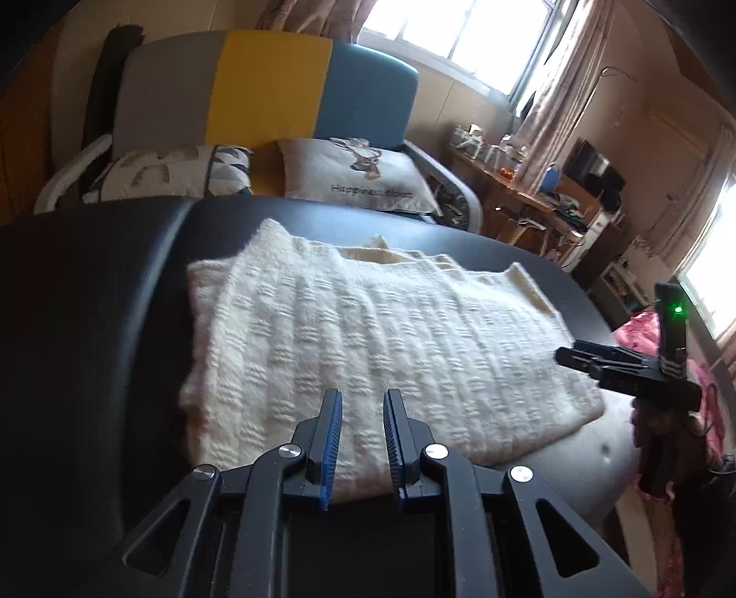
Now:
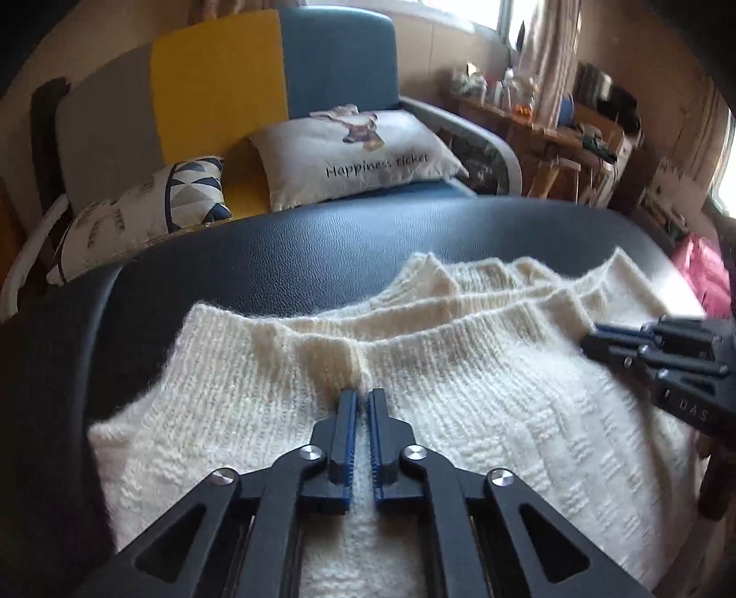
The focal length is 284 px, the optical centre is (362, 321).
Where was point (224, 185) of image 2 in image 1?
[251, 174]
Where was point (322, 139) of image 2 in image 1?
[335, 161]
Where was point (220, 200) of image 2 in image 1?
[248, 185]
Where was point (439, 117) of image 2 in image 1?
[429, 164]
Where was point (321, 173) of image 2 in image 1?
[327, 187]
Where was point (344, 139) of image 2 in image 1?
[351, 165]
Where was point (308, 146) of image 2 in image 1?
[323, 163]
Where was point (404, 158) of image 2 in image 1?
[393, 191]
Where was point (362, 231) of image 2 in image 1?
[354, 223]
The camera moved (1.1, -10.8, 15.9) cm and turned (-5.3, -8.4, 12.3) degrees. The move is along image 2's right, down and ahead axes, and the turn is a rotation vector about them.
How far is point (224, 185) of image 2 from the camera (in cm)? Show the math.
Match in image 1: (251, 174)
Lens distortion: too large to triangulate
Depth: about 63.5 cm
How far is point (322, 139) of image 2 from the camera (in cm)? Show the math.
Match in image 1: (335, 161)
Lens distortion: too large to triangulate
Depth: about 56.8 cm
